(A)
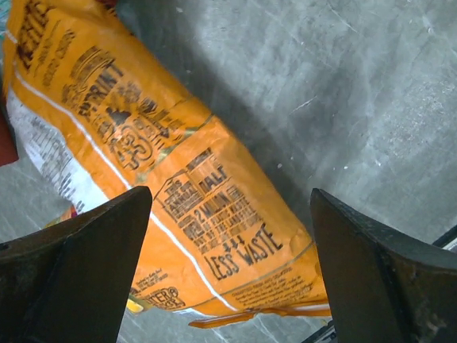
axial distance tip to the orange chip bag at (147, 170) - 45 mm
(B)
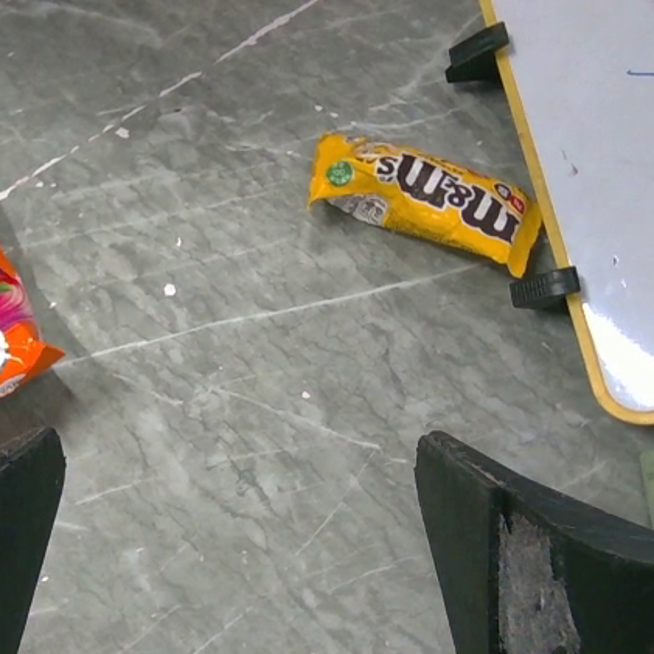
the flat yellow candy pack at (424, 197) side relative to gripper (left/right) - right
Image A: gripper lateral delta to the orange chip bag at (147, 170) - left: 65 mm
